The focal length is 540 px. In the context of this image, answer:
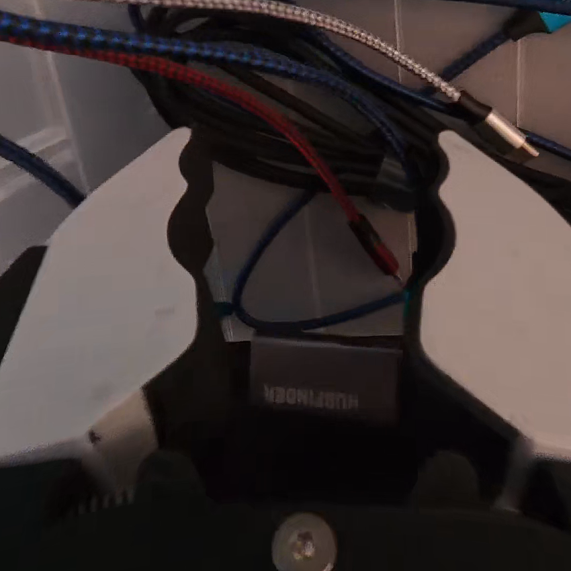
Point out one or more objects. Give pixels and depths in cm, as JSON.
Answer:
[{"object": "grey metal hub", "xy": [322, 381], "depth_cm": 15.0}]

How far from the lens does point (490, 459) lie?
0.229 feet

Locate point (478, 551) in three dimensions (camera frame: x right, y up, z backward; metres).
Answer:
(0.018, -0.023, -0.055)

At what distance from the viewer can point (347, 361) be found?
5.85 inches

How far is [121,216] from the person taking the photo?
99mm

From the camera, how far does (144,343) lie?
79 millimetres

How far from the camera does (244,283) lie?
19.5cm

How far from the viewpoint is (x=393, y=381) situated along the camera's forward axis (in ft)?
0.480

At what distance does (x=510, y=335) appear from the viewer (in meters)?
0.076

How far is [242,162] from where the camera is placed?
164 mm
